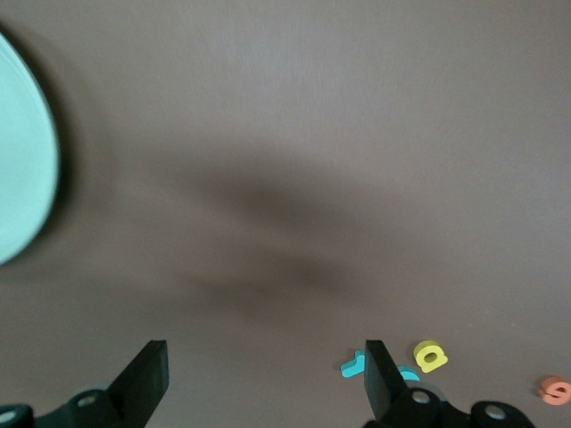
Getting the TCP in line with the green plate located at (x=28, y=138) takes 17.2 centimeters left and 11.1 centimeters up.
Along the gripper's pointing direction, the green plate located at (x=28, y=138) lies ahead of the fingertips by 8.6 centimeters.
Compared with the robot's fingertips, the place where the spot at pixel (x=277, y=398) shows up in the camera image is lower.
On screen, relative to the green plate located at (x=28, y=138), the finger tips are lower.
